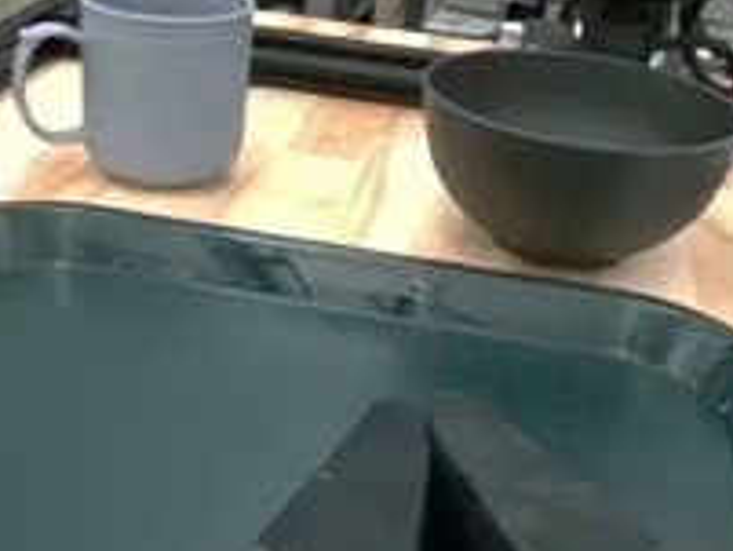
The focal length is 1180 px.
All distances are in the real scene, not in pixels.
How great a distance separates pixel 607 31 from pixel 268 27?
287 millimetres

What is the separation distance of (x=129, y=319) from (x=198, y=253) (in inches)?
1.97

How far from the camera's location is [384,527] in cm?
7.8

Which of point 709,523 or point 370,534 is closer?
point 370,534

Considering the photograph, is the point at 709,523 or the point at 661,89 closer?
the point at 709,523

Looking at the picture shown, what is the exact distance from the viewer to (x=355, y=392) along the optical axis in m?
0.443

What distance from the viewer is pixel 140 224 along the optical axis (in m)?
0.514

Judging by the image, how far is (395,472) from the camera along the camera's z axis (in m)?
0.087

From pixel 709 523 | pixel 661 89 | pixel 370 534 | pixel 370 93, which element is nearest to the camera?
pixel 370 534

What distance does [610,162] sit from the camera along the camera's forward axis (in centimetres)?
48.9

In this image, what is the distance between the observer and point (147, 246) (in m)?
0.512

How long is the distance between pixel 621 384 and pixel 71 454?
0.213 meters

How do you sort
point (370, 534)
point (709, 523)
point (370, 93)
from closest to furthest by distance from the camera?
point (370, 534) → point (709, 523) → point (370, 93)

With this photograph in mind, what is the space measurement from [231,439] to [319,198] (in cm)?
23.1

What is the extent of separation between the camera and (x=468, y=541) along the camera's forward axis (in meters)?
0.086

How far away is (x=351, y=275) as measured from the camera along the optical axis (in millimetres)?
503

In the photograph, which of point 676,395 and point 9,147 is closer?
point 676,395

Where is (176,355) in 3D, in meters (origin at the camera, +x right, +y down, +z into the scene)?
(-0.074, 0.031, 0.455)

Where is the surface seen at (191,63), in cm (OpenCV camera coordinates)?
(-8.6, -10.3, 57.0)

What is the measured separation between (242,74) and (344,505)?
1.763 feet

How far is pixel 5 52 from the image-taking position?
0.736 meters

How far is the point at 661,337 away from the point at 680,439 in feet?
0.194

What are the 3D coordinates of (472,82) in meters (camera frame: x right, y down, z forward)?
(0.054, -0.100, 0.613)
